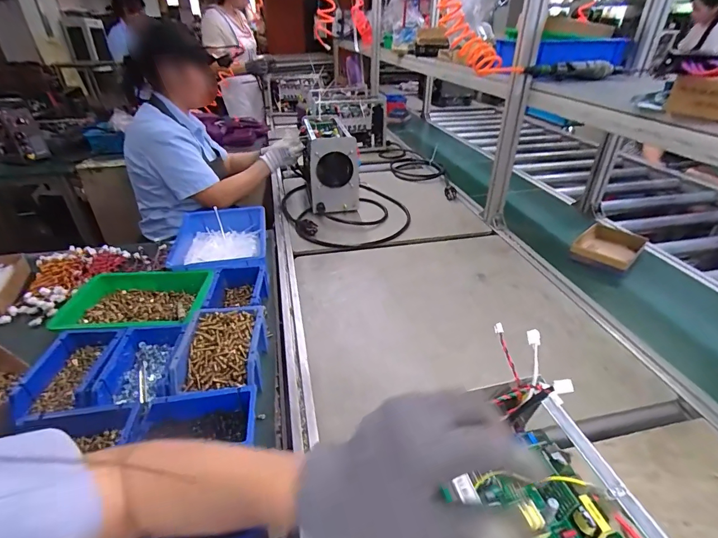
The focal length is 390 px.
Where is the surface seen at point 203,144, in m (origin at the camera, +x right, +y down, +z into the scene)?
(-0.505, -0.406, 1.252)

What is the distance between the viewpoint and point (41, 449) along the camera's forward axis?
10.72 inches

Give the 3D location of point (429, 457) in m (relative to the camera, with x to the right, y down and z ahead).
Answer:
(0.041, 0.109, 0.223)

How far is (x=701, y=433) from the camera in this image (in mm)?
584

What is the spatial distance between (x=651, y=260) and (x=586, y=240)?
183 mm

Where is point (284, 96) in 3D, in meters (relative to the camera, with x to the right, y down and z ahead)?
(-0.493, -1.134, 2.538)

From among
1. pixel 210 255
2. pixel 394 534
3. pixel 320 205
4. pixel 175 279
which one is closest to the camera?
pixel 394 534

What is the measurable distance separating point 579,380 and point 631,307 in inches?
14.82

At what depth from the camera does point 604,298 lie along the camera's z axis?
94.9 cm

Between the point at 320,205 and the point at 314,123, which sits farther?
the point at 314,123

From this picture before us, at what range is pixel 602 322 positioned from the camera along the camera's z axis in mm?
818

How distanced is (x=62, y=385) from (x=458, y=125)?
2454 millimetres

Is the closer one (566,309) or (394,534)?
(394,534)

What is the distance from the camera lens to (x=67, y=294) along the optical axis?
82.6 cm

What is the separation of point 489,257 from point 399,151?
95.6cm

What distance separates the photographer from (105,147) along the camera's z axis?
1.856 meters

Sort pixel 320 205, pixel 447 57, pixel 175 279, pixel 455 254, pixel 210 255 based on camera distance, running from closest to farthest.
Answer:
pixel 175 279, pixel 210 255, pixel 455 254, pixel 320 205, pixel 447 57

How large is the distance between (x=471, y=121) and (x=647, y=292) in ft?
6.452

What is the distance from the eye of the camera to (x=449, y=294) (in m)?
0.895

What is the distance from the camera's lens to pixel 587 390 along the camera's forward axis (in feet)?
2.104

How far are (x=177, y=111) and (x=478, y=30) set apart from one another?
1005mm

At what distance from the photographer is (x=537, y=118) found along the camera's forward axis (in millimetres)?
2258

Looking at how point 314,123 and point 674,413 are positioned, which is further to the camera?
point 314,123
